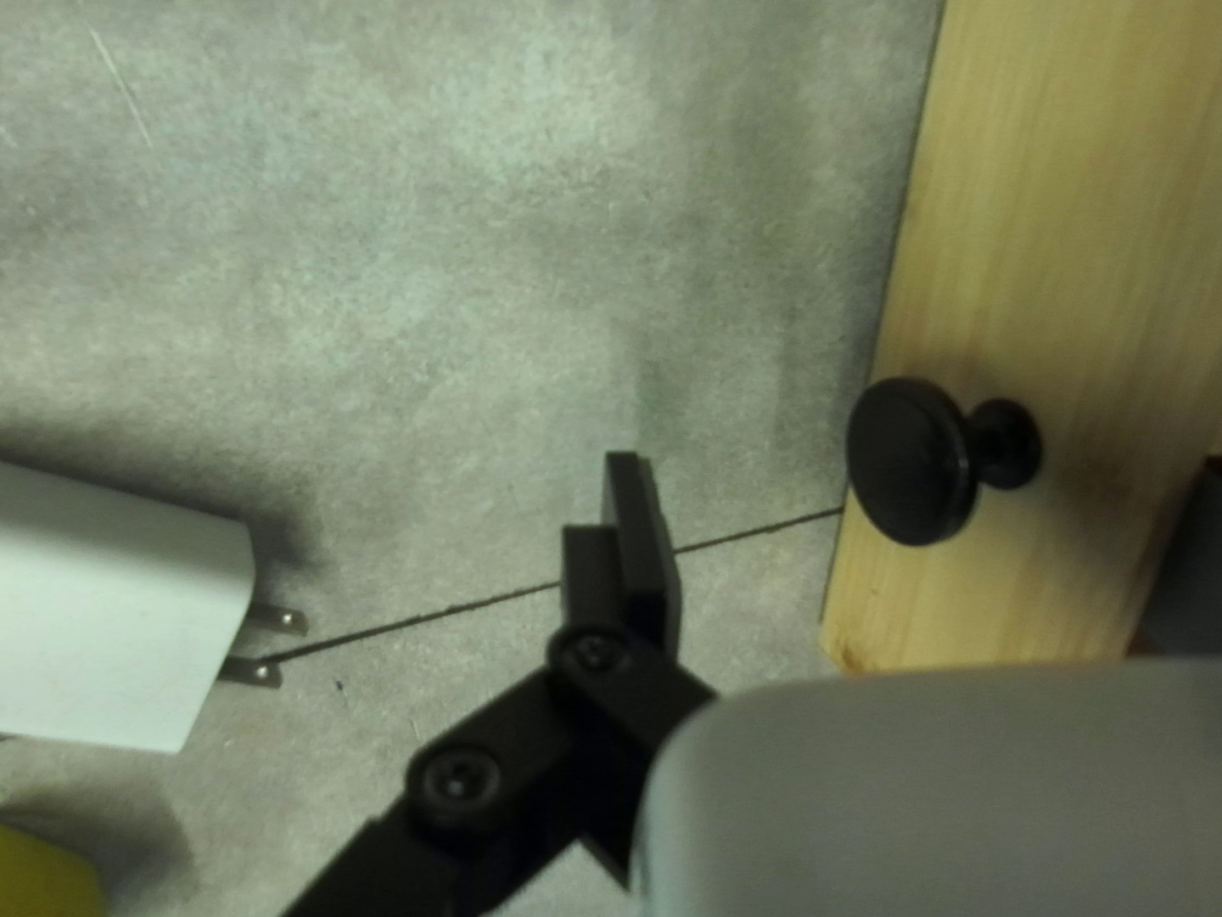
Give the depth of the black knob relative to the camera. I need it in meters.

About 0.173 metres.

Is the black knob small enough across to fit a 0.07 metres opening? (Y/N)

Y.

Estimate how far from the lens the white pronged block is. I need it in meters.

About 0.138 metres.

